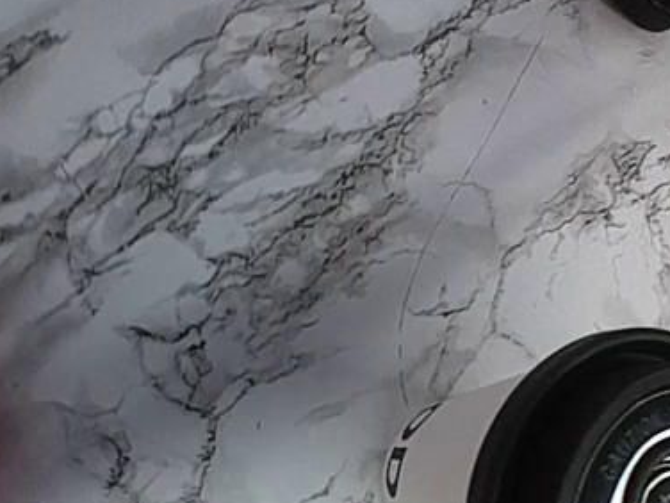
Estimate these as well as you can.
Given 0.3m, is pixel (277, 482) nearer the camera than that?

Yes.

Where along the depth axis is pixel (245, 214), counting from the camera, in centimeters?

Roughly 23.5cm.

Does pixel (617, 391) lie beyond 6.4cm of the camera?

Yes.

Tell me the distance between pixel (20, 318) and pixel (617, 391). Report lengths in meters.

Roughly 0.198m.

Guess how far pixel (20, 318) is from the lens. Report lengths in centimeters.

Roughly 20.3cm.

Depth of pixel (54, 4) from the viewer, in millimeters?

Roughly 241mm.

